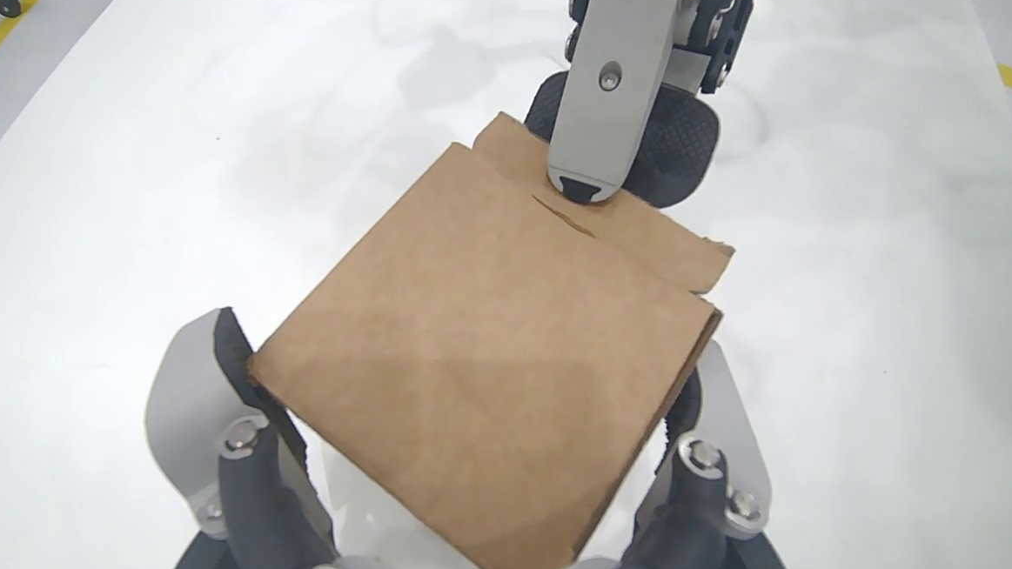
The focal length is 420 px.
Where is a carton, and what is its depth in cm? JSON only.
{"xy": [491, 366], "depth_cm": 9.6}
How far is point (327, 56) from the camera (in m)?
0.230
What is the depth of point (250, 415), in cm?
8.6
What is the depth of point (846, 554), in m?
0.153
